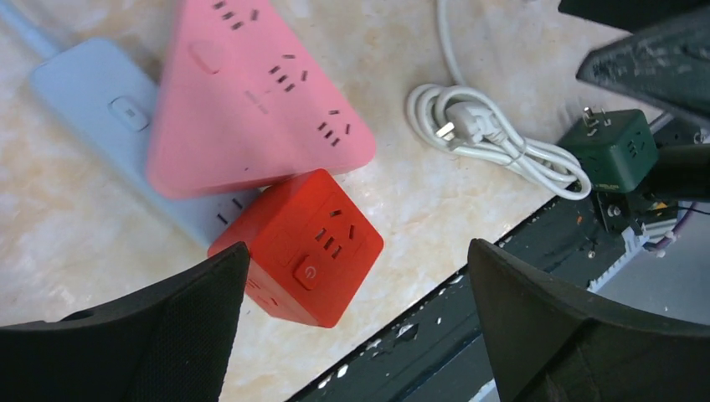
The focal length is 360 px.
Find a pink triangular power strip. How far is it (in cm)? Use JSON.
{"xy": [259, 123], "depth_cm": 19.2}
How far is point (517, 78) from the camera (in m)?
0.328
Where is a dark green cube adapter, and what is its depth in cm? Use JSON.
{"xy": [607, 140], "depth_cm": 31.6}
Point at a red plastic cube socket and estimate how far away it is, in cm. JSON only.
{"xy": [314, 242], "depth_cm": 17.3}
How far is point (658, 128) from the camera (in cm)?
42.4
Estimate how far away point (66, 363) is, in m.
0.054
